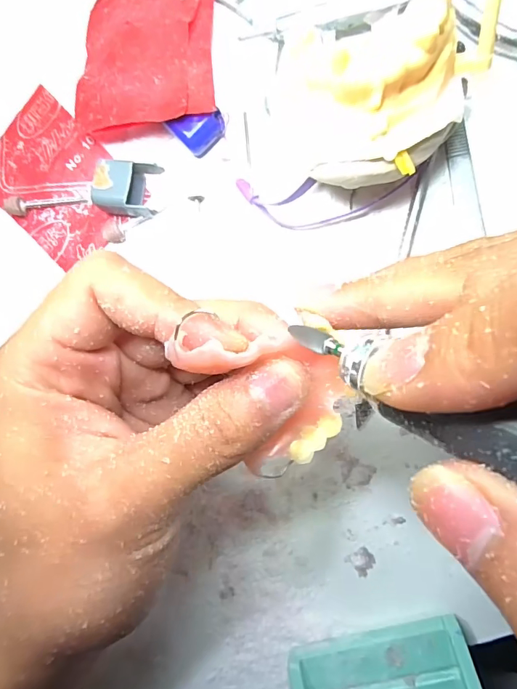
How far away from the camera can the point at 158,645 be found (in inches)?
8.29

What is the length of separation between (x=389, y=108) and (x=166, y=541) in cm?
15.0

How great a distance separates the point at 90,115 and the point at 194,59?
0.182 ft

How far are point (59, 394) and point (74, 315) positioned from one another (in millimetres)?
22

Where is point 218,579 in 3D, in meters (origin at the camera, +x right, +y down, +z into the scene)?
(-0.019, 0.112, 0.204)

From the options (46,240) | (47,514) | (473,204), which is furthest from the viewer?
(46,240)

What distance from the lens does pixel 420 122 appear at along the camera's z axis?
0.15m

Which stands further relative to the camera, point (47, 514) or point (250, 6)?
point (250, 6)

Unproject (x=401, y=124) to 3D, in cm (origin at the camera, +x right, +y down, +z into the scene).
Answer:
(4.9, -7.5, 15.0)

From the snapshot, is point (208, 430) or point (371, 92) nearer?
point (208, 430)

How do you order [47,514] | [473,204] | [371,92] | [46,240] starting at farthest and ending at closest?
1. [46,240]
2. [473,204]
3. [371,92]
4. [47,514]

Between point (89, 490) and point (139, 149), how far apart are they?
0.18 m

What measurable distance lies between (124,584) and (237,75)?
0.695 feet

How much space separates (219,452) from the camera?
11.3cm

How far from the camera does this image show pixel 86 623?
0.340 feet

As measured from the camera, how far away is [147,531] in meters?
0.11

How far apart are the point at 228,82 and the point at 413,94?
0.10 m

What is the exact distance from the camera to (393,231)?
195 millimetres

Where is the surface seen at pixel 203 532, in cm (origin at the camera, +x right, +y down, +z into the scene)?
(-2.6, 9.0, 20.6)

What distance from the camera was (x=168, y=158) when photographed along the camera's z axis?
0.22 m

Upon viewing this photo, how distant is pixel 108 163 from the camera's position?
0.677 feet

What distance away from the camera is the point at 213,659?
20.5 cm
